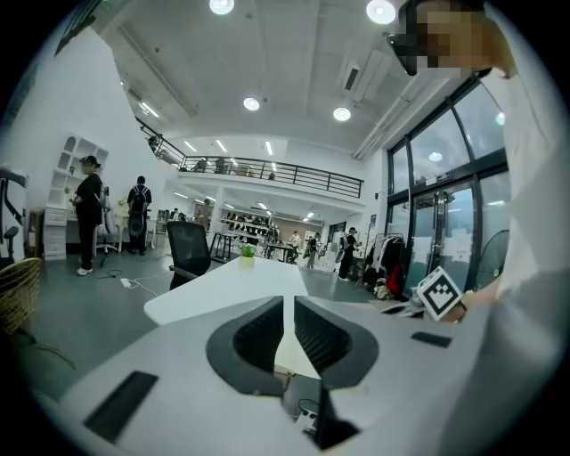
[INFO] closest to lens, the point at x=257, y=309 or the point at x=175, y=228: the point at x=257, y=309
[INFO] the point at x=329, y=321 z-depth: 0.067 meters
[INFO] the point at x=329, y=321 → the point at x=203, y=271 length: 1.344 meters
[INFO] the point at x=301, y=341 distance from viewpoint: 0.087 meters
